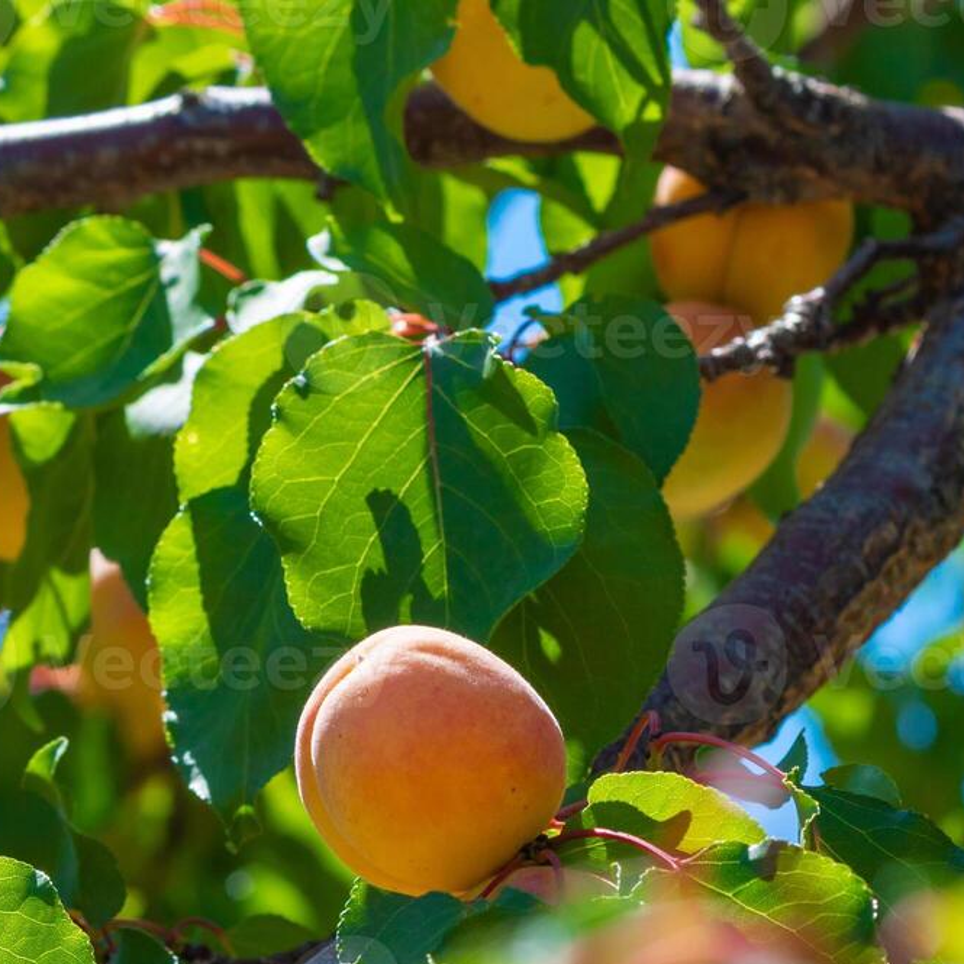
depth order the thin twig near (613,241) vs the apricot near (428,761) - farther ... thin twig
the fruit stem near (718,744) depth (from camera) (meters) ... 0.537
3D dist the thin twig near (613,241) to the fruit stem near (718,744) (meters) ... 0.197
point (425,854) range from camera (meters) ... 0.509
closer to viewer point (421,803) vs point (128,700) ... point (421,803)
